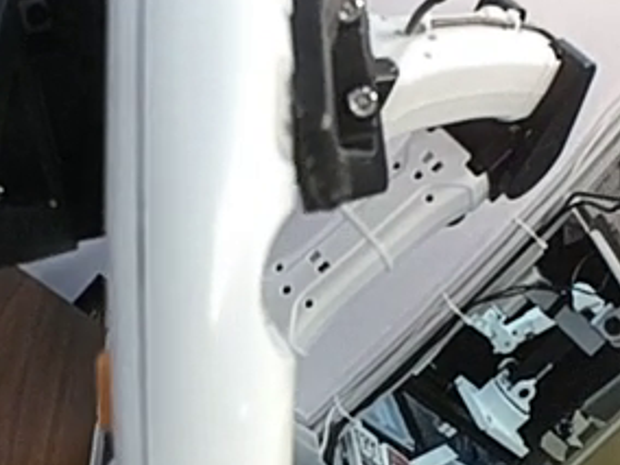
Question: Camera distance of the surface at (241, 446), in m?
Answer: approximately 0.074 m

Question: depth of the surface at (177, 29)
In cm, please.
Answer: approximately 7.0 cm

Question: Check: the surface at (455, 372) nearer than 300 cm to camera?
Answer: yes

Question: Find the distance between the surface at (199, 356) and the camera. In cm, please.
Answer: approximately 7.2 cm

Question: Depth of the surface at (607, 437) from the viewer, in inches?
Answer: approximately 110.5 in

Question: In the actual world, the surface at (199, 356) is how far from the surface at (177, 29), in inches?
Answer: approximately 1.3 in

